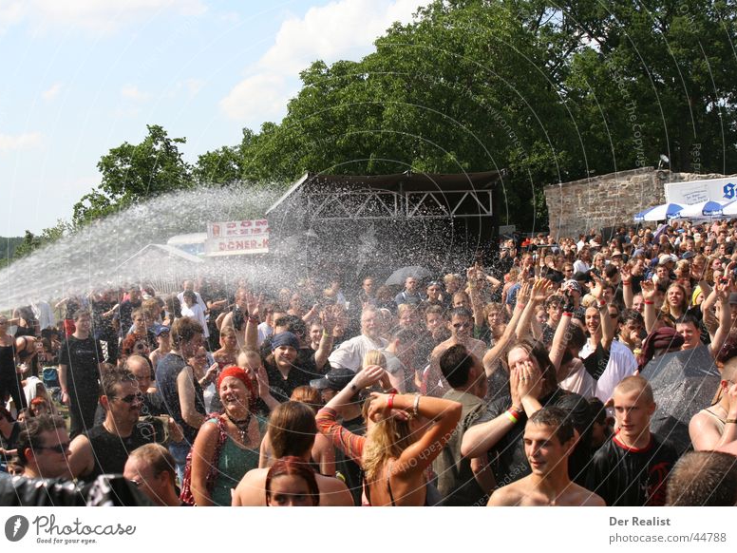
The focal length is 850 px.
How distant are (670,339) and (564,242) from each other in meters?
11.9

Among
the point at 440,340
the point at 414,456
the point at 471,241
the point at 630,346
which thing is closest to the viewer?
the point at 414,456

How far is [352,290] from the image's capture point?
17.3 meters

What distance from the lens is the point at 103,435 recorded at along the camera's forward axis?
6.02 m

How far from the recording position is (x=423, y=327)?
1056 cm

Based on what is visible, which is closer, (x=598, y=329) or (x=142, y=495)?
(x=142, y=495)

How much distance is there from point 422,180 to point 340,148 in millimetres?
1586

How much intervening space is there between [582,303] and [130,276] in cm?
1266

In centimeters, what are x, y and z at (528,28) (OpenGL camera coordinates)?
(170, 262, -904)

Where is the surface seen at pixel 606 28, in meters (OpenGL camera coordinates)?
(2.09, 2.18, -7.47)

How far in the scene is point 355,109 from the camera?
11039 mm

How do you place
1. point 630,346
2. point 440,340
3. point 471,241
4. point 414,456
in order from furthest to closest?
point 471,241
point 440,340
point 630,346
point 414,456

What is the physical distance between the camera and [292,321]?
9.33 m

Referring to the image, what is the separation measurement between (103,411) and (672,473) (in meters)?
4.31

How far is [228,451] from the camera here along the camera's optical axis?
17.9ft

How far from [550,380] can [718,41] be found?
10.6 ft

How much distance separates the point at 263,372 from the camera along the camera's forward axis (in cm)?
797

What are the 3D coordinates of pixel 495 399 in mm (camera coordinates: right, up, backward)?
(836, -811, -5616)

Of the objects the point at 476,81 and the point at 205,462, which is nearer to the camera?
the point at 205,462

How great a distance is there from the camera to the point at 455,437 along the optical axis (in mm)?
5377

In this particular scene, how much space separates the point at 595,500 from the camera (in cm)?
490

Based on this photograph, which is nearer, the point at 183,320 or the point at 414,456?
the point at 414,456

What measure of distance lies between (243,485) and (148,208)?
16.2 meters
